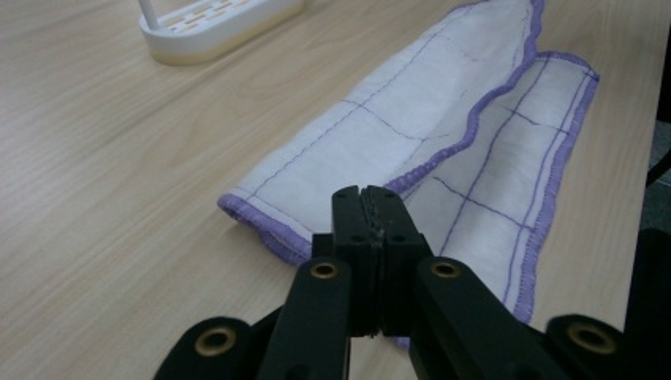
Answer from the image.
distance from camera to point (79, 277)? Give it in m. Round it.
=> 0.16
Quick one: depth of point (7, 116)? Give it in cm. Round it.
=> 23
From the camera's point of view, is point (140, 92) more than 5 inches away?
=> yep
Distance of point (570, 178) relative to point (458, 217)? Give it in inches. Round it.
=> 3
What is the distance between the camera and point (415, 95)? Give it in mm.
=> 256
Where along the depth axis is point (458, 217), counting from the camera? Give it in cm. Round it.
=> 19
